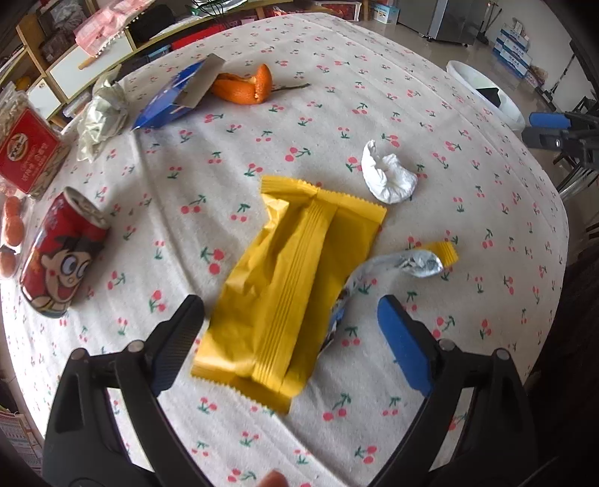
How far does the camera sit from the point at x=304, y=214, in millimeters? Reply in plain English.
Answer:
121 millimeters from the camera.
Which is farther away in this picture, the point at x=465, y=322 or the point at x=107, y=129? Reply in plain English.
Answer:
The point at x=107, y=129, I'd say.
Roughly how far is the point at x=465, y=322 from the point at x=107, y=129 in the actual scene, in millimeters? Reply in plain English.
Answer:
It's about 323 millimeters.
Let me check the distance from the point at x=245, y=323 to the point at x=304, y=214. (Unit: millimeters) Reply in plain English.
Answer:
Approximately 63 millimeters.
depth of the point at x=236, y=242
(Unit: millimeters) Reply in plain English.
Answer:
Approximately 132 millimeters.
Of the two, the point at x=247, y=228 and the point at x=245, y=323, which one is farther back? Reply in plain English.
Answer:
The point at x=247, y=228, by depth.
